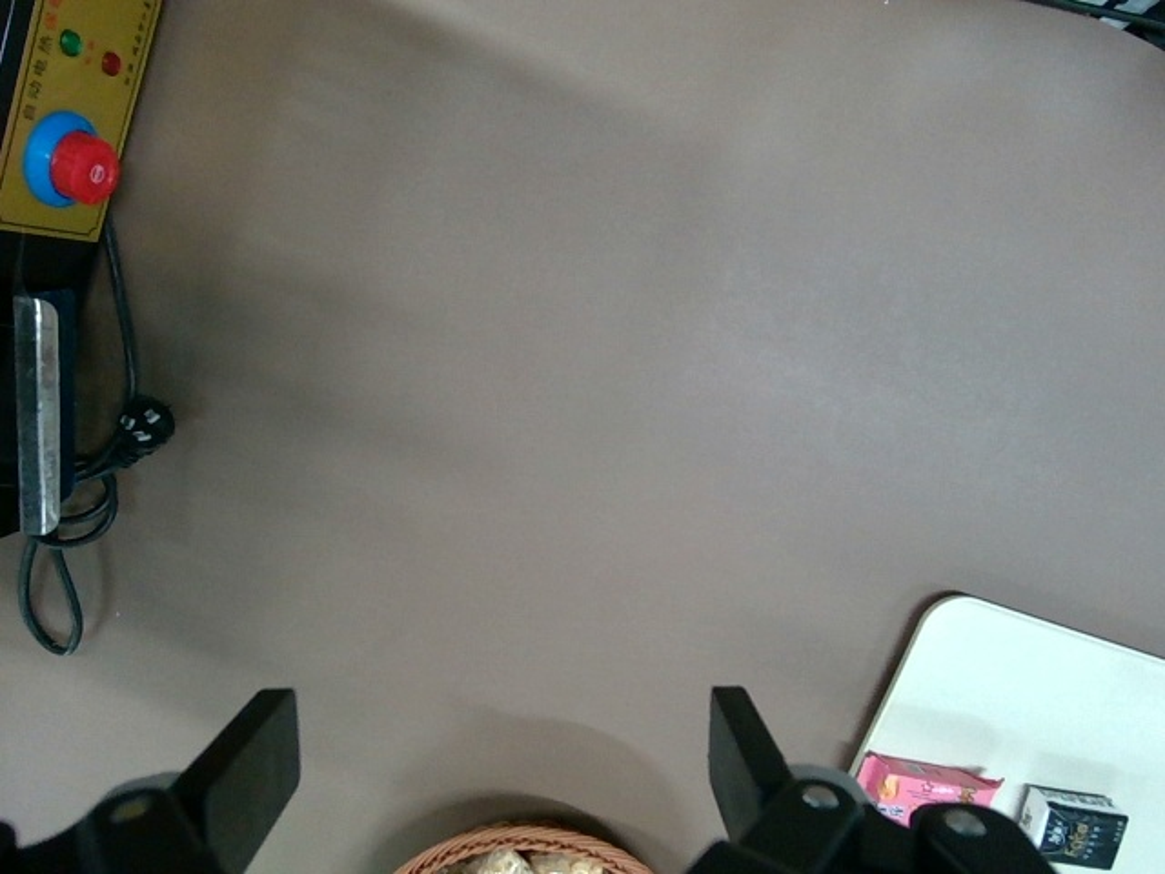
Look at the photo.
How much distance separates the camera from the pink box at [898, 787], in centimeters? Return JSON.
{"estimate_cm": 55.0}

